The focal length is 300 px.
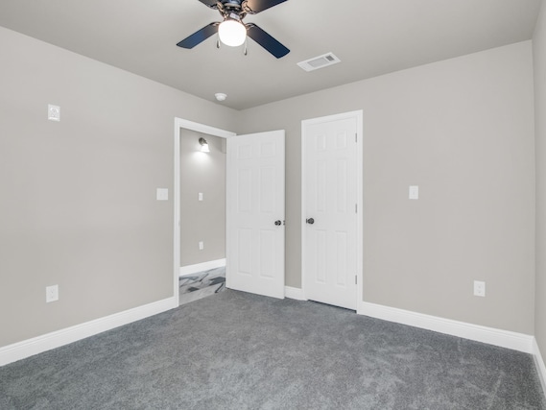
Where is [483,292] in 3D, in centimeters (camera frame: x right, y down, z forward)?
(178, 74, 248)

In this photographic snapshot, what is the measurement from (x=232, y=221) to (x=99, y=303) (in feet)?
5.86

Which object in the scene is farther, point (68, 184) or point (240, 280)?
point (240, 280)

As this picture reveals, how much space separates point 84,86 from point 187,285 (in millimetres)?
2712

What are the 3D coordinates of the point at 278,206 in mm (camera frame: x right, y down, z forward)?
(75, 23, 3695)

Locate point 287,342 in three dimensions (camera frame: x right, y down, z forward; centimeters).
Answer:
(12, 115, 253)

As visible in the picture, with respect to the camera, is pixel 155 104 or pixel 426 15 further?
pixel 155 104

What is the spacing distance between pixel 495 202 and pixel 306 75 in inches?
81.1

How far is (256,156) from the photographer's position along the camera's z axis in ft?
12.7

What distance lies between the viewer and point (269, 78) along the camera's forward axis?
310 centimetres

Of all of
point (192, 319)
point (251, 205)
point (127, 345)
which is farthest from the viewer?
point (251, 205)

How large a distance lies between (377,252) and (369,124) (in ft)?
4.34

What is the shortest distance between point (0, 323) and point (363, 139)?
3.43m

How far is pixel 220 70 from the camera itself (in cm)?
293

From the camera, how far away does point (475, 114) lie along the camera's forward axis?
252 cm

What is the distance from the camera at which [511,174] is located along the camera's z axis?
2.36 m

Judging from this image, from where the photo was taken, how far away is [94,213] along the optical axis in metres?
2.78

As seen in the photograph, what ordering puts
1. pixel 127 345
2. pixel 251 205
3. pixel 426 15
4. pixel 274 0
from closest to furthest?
pixel 274 0 → pixel 426 15 → pixel 127 345 → pixel 251 205

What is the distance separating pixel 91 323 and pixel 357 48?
10.8 feet

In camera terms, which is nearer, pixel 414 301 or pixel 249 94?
pixel 414 301

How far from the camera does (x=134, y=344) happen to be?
255cm

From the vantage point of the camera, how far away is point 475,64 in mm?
2512

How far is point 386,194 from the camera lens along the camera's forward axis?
299cm
